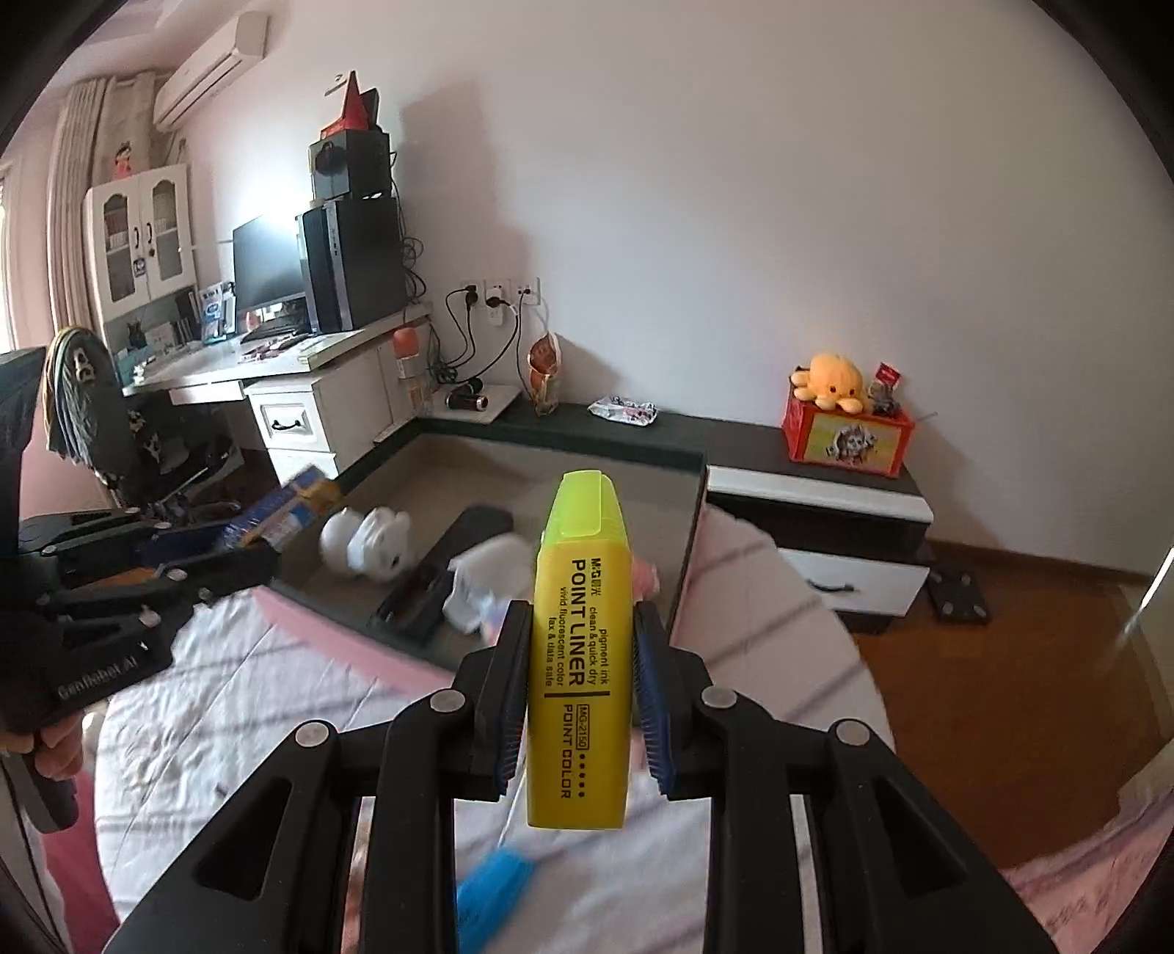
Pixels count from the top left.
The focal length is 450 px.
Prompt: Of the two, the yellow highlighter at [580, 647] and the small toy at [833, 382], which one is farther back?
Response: small toy

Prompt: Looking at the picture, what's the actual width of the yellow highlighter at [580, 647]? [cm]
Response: 2.4

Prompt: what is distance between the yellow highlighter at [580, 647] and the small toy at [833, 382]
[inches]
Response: 42.7

